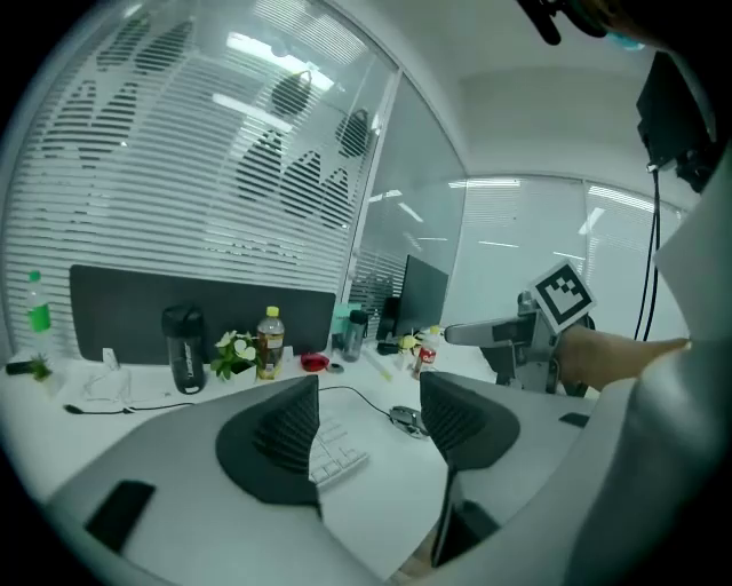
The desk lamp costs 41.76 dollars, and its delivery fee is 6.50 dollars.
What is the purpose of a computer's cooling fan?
A cooling fan moves air through the computer to carry heat away from its components.
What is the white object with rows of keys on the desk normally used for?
It is a keyboard, which is normally used for typing text and commands into a computer.
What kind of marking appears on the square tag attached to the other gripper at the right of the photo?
The square tag bears a blocky black-and-white pattern resembling a fiducial marker.
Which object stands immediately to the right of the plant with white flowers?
A bottle with a yellow cap stands immediately to the right of the plant with white flowers.
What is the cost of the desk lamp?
The desk lamp costs 41.76 dollars.
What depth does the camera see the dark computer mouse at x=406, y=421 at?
around 0.357 metres
